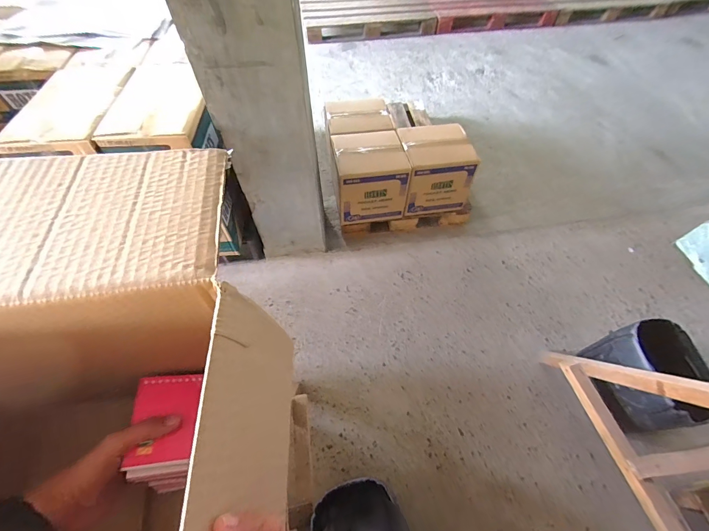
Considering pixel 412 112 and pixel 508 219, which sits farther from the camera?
pixel 412 112

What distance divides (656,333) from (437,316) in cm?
74.6

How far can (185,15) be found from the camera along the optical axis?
0.75 metres

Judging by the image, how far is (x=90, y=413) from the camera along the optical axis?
0.44 metres

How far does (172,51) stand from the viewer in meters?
1.23

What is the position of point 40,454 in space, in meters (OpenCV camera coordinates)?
(-0.370, 0.223, 0.390)

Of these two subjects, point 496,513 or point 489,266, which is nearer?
point 496,513

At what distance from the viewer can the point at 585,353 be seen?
3.733 ft

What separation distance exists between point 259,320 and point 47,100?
4.334ft

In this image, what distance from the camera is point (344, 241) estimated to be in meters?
1.66

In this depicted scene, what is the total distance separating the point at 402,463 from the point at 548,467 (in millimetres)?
509

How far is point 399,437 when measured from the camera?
1176 mm

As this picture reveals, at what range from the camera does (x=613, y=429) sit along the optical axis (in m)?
0.97

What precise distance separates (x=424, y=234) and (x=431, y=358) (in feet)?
2.11

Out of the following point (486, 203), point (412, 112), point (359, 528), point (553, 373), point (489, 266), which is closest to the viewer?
point (359, 528)

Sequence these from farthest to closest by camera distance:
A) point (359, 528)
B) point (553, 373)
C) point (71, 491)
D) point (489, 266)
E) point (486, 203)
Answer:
point (486, 203) → point (489, 266) → point (553, 373) → point (359, 528) → point (71, 491)

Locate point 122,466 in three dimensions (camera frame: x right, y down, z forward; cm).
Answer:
(-21.0, 18.2, 29.9)

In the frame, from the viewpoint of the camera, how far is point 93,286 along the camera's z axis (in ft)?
0.67

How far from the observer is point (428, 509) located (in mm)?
1069

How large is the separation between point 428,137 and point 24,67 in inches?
61.01

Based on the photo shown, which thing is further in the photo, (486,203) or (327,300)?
(486,203)

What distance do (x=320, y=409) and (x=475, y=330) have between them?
72.1 centimetres

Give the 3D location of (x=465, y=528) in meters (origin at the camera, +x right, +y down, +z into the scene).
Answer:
(0.358, 0.844, 1.039)
